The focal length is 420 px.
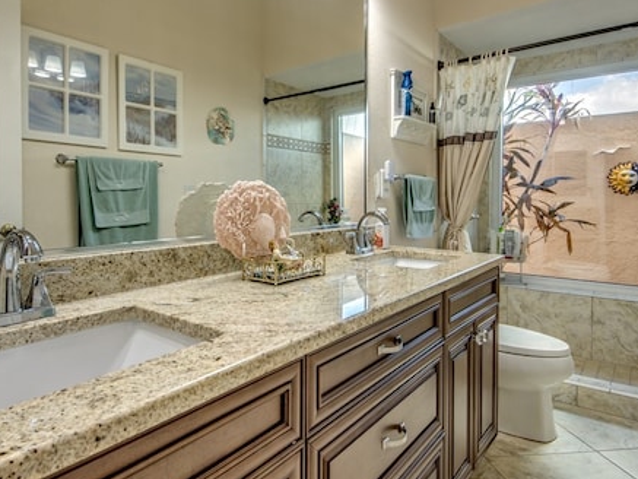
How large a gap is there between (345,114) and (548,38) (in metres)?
1.83

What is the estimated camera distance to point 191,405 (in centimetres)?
52

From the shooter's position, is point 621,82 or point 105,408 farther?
point 621,82

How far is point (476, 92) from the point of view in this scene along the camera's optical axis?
8.28 ft

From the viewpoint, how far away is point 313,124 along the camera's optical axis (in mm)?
1721

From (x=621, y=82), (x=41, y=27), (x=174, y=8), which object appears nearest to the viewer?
(x=41, y=27)

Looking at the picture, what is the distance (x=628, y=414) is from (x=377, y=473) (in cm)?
199

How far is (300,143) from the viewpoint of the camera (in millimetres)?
1671

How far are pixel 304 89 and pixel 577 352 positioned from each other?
8.21ft

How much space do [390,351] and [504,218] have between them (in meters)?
2.67

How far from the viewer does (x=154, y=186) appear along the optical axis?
1.11 meters

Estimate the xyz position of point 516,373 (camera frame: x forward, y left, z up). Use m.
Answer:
(1.99, -0.87, -0.59)

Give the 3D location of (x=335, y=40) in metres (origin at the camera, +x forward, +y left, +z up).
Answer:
(1.82, -0.07, 0.88)

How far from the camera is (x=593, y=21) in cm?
256

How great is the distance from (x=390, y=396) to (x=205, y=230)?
688 mm

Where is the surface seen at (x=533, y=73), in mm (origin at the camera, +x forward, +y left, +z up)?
(3133, -1547, 1211)

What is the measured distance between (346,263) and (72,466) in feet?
4.02

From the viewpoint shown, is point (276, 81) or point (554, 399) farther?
point (554, 399)

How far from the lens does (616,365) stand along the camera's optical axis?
9.20ft

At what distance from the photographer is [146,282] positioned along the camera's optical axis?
1.06 m

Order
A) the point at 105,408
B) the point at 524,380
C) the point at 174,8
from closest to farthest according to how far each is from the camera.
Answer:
the point at 105,408, the point at 174,8, the point at 524,380

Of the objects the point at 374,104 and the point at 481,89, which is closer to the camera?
the point at 374,104

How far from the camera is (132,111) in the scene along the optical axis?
1.03m
